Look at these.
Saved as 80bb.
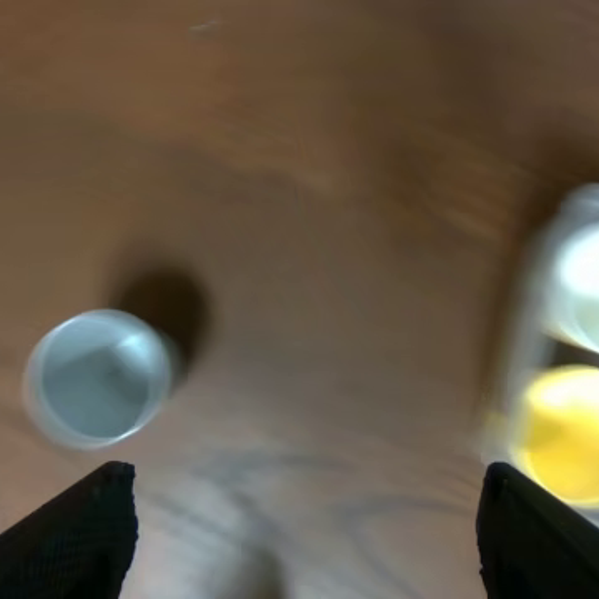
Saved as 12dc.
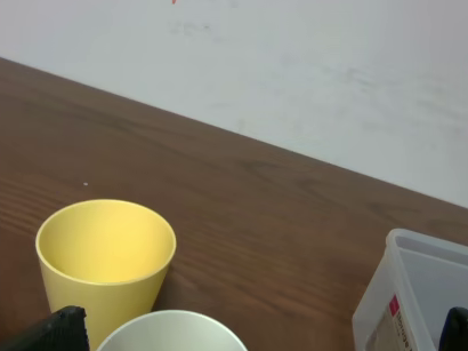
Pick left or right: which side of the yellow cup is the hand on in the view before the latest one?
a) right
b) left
b
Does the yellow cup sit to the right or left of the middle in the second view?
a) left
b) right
a
